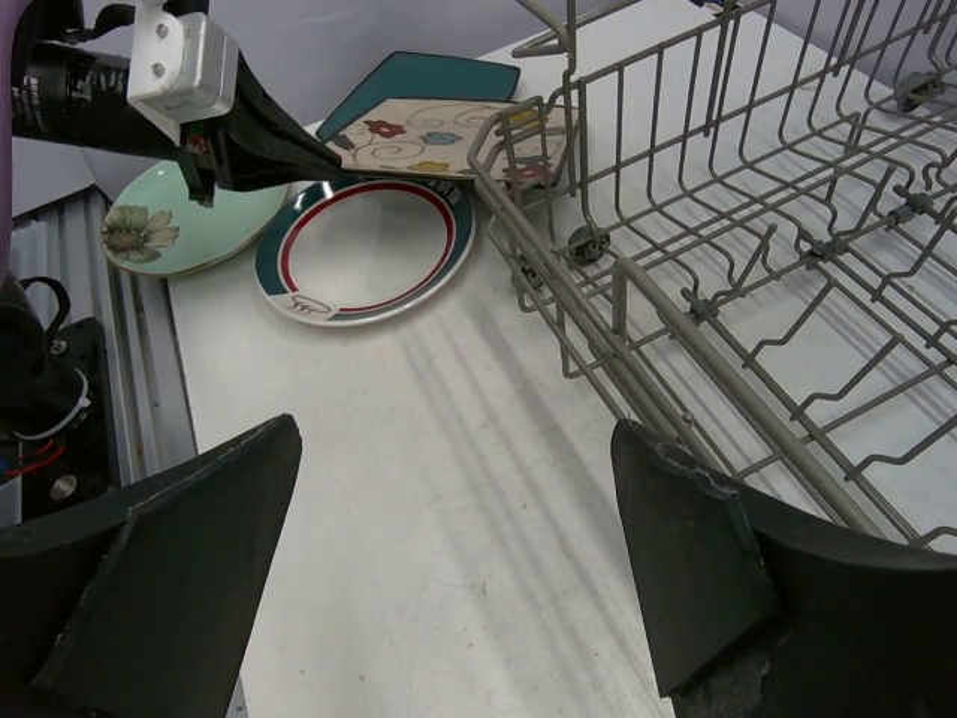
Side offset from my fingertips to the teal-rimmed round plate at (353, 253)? left by 109 millimeters
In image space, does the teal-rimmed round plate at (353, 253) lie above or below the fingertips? above
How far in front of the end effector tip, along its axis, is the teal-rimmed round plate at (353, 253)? 332 millimeters
